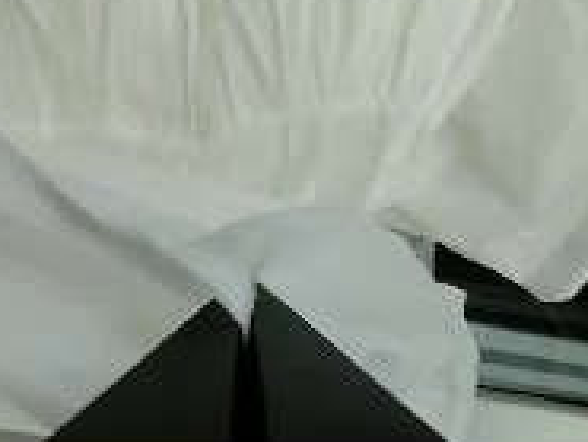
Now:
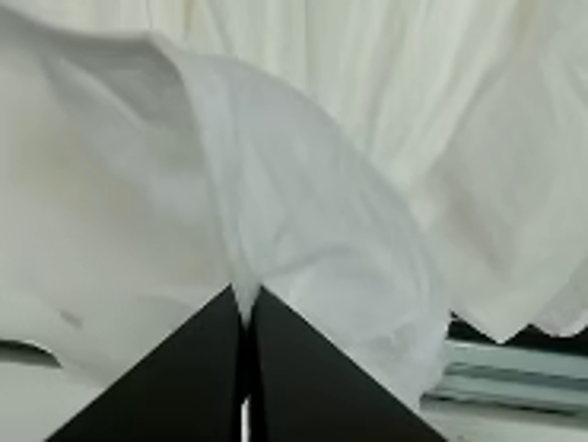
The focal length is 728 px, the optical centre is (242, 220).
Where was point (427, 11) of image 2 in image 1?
out of view
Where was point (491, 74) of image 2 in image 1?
[507, 7]
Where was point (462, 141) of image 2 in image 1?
[475, 77]
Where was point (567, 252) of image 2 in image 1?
[581, 186]
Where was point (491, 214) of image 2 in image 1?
[503, 149]
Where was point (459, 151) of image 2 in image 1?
[471, 86]
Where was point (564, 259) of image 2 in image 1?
[577, 193]
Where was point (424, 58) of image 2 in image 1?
out of view
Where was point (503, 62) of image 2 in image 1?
out of view
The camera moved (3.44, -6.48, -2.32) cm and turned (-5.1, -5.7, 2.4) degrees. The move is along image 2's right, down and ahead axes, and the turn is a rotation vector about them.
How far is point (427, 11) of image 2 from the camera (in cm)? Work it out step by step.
Same point in image 1: out of view, so can't triangulate
Depth ≈ 32.3 cm
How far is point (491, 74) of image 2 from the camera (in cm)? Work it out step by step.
Same point in image 1: (507, 7)
Lens distortion: small
Corrected for the turn = (507, 7) rotated by (5.1, 5.7, -2.4) degrees = (591, -90)
Parallax in y = -90 − 74 = -164 px
Pixels from centre = -90 − 220 = -310 px
Depth = (focal length × move down − pixels from centre × move ahead) / parallax = (728 × (-6.48) − (-310) × (-2.32)) / (-164) = (-4717.44 − 719.2) / (-164) = -5436.64 / (-164) = 33.2 cm
